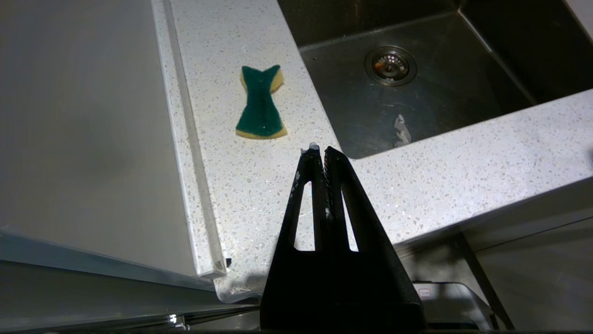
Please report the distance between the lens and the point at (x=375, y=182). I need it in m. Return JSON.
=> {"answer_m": 0.312}
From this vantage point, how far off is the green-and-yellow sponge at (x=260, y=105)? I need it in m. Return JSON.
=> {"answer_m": 0.346}
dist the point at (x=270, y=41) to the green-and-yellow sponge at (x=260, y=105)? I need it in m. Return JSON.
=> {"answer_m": 0.102}
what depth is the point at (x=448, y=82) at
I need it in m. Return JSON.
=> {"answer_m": 0.646}
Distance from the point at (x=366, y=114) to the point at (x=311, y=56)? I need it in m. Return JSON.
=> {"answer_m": 0.186}
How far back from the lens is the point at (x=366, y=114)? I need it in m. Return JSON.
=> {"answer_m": 0.609}
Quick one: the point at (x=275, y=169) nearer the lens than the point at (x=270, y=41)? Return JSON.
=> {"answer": true}
